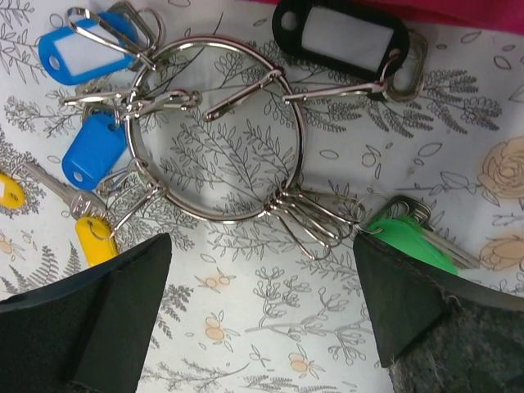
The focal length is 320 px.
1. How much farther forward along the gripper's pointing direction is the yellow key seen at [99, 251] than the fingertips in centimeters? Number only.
1.7
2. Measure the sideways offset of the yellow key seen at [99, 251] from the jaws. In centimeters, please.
left: 9.9
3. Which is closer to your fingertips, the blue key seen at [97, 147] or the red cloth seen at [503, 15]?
blue key
